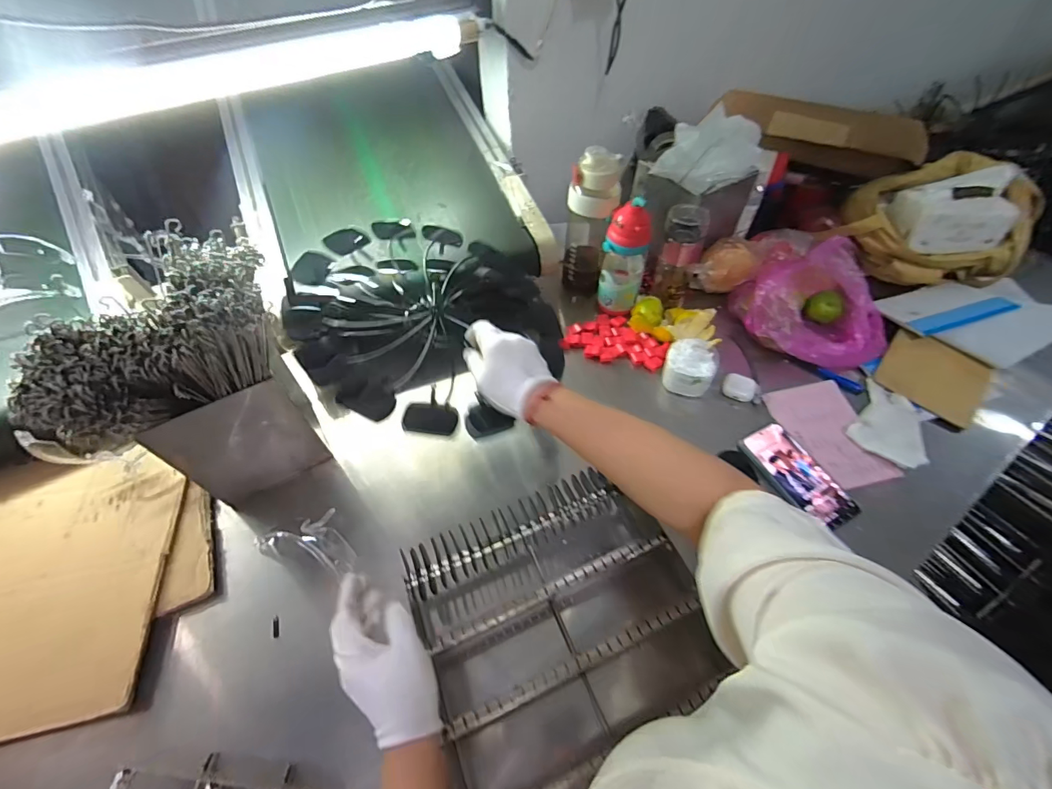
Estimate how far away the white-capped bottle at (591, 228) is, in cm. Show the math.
Edges: (599, 146), (583, 294)
Real size across the line of sight: about 27.1 cm
Apparent size = sqrt((599 - 583)^2 + (294 - 146)^2) = 149 px
Focal length: about 450 px
Distance from the camera = focal length * real size / apparent size = 450 * 27.1 / 149 = 81.8 cm
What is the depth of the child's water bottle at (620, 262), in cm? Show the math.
Edges: (637, 196), (612, 314)
Real size across the line of sight: about 21.4 cm
Apparent size = sqrt((637 - 612)^2 + (314 - 196)^2) = 121 px
Distance from the camera = focal length * real size / apparent size = 450 * 21.4 / 121 = 79.6 cm
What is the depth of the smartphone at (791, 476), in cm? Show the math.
Edges: (752, 433), (844, 524)
Real size across the line of sight: about 18.5 cm
Apparent size = sqrt((844 - 752)^2 + (524 - 433)^2) = 129 px
Distance from the camera = focal length * real size / apparent size = 450 * 18.5 / 129 = 64.5 cm
